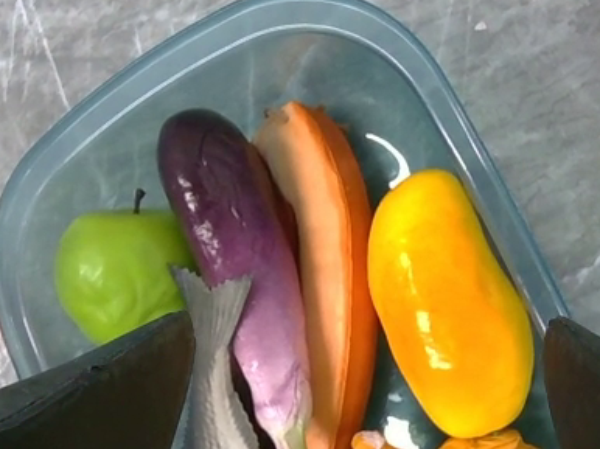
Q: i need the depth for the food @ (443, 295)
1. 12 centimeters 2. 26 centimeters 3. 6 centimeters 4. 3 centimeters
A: 2.
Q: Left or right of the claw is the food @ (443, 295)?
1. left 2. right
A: 2.
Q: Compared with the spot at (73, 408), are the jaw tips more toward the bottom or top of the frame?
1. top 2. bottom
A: 1.
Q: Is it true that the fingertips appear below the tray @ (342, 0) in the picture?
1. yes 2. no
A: 1.
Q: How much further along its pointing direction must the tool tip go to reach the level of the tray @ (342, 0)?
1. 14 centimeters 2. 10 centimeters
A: 1.
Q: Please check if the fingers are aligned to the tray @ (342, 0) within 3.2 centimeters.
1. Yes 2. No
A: 1.
